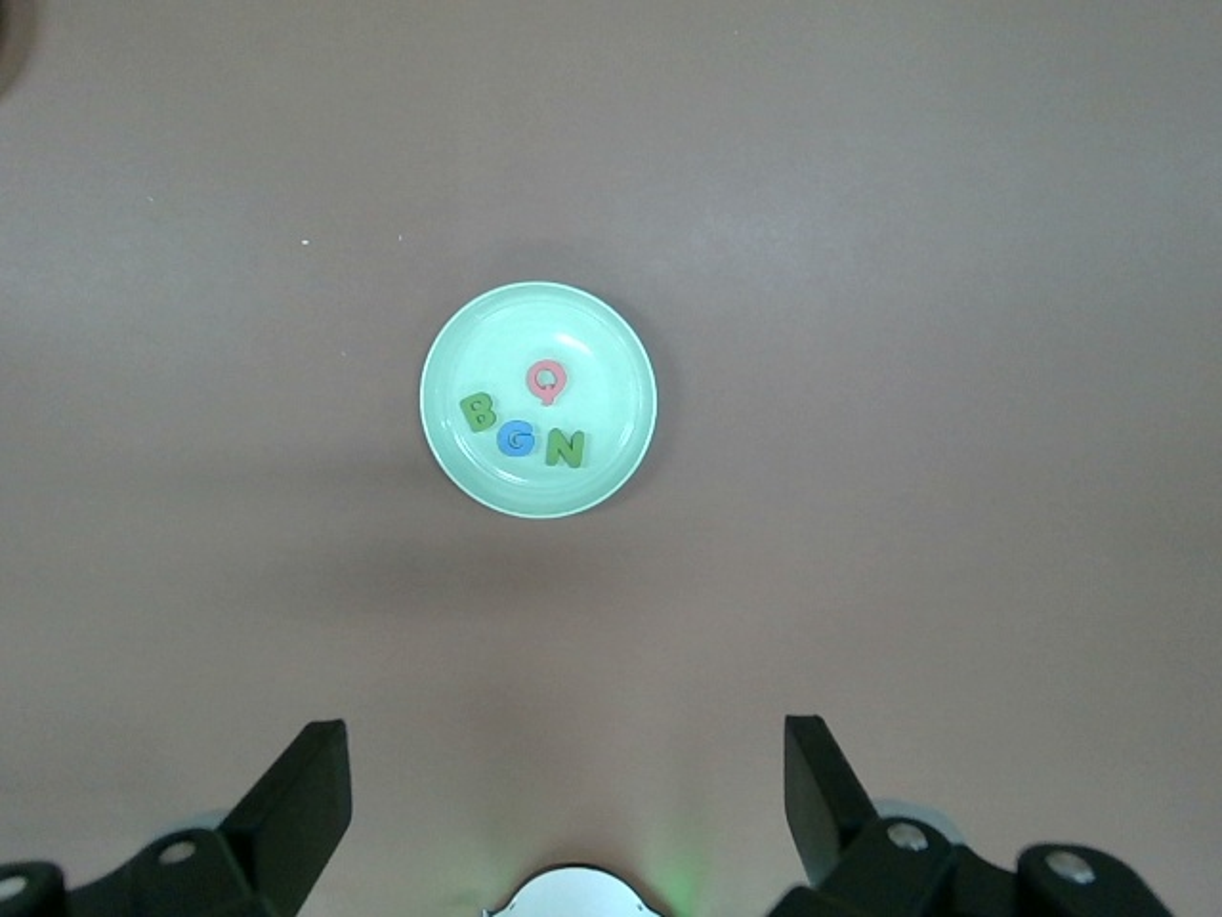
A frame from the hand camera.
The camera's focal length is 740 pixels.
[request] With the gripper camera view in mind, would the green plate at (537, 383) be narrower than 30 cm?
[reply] Yes.
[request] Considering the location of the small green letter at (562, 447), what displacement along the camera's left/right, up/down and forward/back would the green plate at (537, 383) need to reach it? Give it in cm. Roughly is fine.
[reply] Right 2 cm, down 6 cm and forward 1 cm.
